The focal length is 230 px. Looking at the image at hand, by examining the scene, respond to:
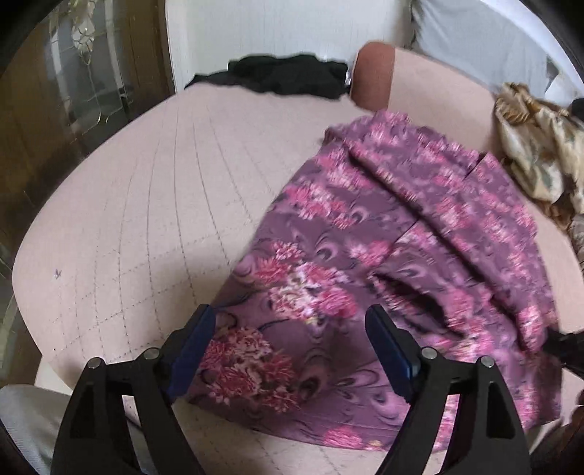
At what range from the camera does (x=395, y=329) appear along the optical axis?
82 millimetres

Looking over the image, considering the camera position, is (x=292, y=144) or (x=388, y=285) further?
(x=292, y=144)

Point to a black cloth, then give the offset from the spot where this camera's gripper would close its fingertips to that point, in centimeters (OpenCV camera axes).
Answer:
[277, 75], offset (-2.4, -38.6, 23.5)

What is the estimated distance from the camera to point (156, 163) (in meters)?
0.227

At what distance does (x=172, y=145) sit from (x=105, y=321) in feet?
0.805

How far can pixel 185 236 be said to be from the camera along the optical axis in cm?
15.7

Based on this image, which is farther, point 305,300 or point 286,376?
point 305,300

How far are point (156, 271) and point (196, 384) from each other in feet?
0.263

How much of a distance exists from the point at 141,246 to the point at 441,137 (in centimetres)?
45.0

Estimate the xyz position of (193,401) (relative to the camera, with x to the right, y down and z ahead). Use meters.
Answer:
(-0.051, 0.081, 0.089)

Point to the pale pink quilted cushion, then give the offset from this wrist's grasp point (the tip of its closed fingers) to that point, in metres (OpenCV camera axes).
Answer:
[146,205], offset (-0.134, -0.073, 0.047)

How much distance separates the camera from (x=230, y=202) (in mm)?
184

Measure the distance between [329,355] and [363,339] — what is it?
0.070 ft

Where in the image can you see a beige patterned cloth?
(540, 154)

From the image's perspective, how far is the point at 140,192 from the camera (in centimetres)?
19.0

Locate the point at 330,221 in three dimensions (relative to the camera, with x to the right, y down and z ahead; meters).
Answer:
(0.032, -0.019, 0.172)

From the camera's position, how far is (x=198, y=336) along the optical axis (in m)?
0.083

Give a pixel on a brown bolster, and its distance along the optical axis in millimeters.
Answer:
[372,77], 397 millimeters

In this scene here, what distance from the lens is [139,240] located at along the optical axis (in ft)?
0.494

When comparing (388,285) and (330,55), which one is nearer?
(388,285)

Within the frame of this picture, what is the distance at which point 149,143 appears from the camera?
0.876 ft
